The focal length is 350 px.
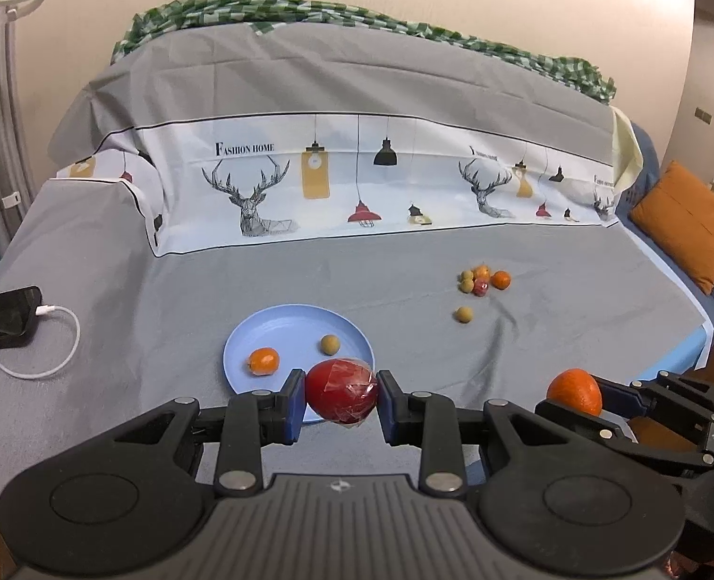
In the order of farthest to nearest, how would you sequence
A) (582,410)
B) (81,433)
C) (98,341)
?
(98,341) > (81,433) > (582,410)

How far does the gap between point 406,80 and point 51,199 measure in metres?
0.772

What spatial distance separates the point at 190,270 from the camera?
58.3cm

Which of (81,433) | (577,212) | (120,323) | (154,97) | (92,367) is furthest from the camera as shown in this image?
(577,212)

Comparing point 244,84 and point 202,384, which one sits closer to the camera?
point 202,384

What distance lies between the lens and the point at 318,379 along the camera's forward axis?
0.439 feet

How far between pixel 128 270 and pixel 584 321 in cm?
83.5

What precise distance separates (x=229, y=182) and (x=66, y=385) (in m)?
0.565

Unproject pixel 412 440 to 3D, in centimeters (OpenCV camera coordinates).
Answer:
(1.7, 4.5, 9.8)

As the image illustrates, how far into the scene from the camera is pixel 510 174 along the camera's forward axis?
0.907m

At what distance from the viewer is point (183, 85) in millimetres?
575

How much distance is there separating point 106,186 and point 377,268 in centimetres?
51.3

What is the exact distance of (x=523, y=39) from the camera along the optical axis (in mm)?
837

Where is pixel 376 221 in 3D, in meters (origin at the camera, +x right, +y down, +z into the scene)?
(0.044, -0.156, 0.797)

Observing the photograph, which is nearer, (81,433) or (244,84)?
(81,433)

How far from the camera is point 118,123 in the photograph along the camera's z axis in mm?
557

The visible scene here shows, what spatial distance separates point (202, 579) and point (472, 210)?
3.156 ft

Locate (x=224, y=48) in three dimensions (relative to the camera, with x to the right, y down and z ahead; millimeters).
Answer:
(-273, -508, 572)

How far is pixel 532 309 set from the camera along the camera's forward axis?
630 millimetres

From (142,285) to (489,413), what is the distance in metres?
0.569

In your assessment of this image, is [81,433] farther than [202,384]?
No

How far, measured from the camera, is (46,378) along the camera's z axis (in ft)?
0.706

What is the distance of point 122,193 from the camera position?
0.472 meters
